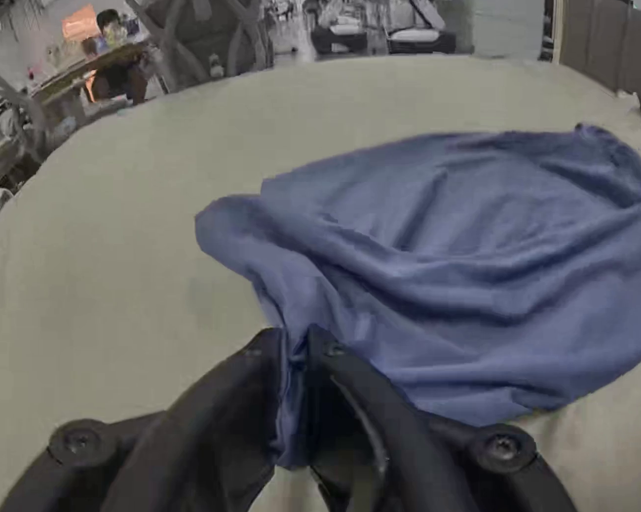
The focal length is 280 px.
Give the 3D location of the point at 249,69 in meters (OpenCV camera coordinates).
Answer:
(-0.295, -0.800, 0.996)

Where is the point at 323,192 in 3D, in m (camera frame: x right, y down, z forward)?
(0.003, -0.056, 0.244)

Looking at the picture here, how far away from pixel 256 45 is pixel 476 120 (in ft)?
3.349

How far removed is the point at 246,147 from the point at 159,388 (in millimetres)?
330

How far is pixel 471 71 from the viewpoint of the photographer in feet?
1.873

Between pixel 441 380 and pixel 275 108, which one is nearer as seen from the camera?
pixel 441 380

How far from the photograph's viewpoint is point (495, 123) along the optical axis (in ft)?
1.184

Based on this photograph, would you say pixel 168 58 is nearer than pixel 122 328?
No

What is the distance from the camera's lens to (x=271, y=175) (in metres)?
0.316

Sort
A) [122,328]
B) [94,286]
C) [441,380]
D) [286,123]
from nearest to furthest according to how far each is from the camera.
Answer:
[441,380]
[122,328]
[94,286]
[286,123]

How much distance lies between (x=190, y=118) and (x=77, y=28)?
24.032 feet

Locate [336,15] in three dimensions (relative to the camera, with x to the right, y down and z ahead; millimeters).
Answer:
(287, -2938, 2587)

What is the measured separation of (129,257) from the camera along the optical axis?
0.248 metres

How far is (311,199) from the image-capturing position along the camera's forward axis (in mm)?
238

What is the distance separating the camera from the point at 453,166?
9.67 inches

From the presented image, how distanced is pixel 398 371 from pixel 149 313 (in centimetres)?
19.2

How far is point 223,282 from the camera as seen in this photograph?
21.9 cm

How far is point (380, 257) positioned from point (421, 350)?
0.205 ft

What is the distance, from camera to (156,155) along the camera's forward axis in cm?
40.3

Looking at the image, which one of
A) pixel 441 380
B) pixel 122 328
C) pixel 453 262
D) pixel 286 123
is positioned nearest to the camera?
pixel 441 380

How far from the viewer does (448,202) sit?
217 millimetres

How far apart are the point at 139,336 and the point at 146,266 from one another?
7.8 centimetres

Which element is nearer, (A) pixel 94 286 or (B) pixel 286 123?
(A) pixel 94 286
